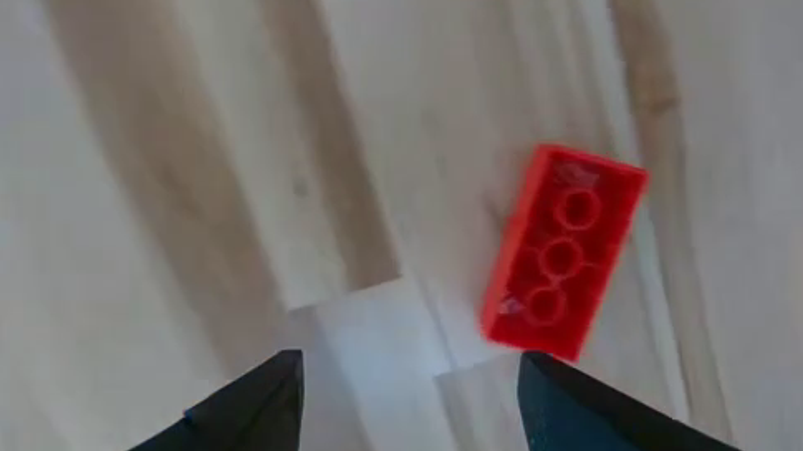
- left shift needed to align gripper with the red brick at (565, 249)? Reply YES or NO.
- NO.
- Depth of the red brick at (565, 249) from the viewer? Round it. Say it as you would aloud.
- Seventeen centimetres.
